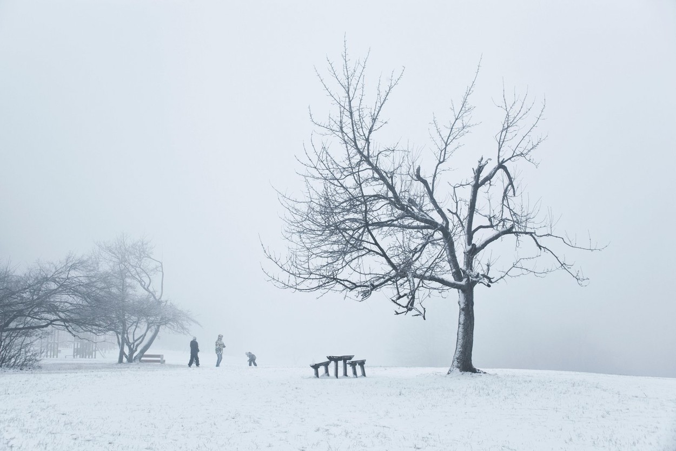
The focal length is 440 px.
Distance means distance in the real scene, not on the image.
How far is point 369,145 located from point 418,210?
4324mm

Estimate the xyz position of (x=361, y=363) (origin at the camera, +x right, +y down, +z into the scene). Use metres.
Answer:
(0.93, 5.46, 17.38)

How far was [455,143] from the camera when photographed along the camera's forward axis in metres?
18.2

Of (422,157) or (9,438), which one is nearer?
(9,438)

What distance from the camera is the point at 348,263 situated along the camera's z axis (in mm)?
13562

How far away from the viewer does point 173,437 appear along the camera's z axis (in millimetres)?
7297

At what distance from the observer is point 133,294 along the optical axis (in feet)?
112

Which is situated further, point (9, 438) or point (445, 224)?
point (445, 224)

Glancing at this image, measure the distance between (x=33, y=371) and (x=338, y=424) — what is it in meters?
20.4

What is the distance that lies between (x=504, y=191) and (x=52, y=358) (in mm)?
44088

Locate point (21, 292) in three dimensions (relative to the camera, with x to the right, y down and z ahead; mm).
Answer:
(-17495, 3711, 24281)

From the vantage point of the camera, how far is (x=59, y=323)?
25953 mm

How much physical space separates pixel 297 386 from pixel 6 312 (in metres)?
19.7

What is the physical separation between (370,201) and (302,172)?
8.23 feet

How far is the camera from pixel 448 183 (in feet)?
56.4

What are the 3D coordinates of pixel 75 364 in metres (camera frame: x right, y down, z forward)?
(-18.38, 9.75, 30.78)

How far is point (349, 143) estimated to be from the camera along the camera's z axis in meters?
12.4

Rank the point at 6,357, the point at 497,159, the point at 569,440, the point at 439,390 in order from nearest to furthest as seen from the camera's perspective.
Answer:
the point at 569,440 < the point at 439,390 < the point at 497,159 < the point at 6,357

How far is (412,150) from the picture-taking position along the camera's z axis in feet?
57.3

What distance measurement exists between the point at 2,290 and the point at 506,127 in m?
26.8

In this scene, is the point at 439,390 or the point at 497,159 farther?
the point at 497,159

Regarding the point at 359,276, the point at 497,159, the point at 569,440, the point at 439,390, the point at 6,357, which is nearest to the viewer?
the point at 569,440

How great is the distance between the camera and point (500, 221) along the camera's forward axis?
17.4 metres
